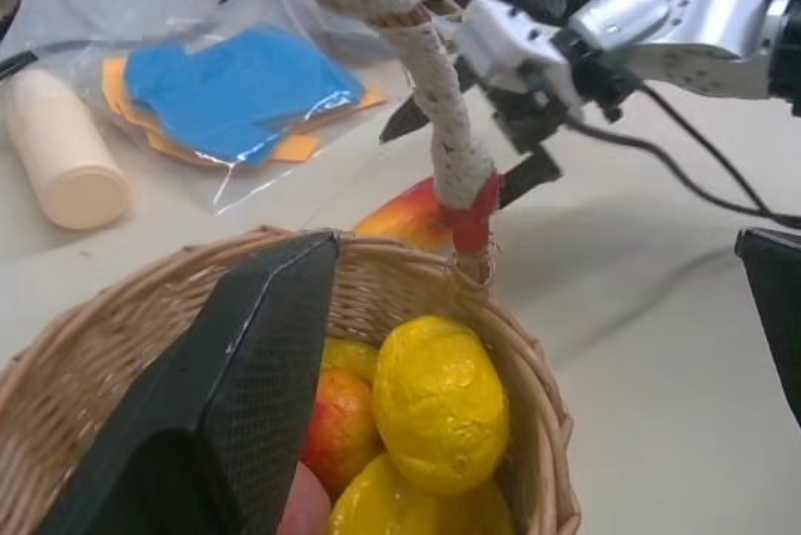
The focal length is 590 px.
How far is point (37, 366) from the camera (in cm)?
19.8
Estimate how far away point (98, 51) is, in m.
0.516
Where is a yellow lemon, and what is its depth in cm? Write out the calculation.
Position in the image: (440, 405)
Endpoints: (400, 327), (479, 484)
Apparent span = √((479 − 400)² + (484 − 327)²) = 176 px
Physical span ≈ 6.4 cm
Distance = focal length × physical span ÷ apparent span = 590 × 6.4 ÷ 176 = 21.5 cm
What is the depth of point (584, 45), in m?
0.315
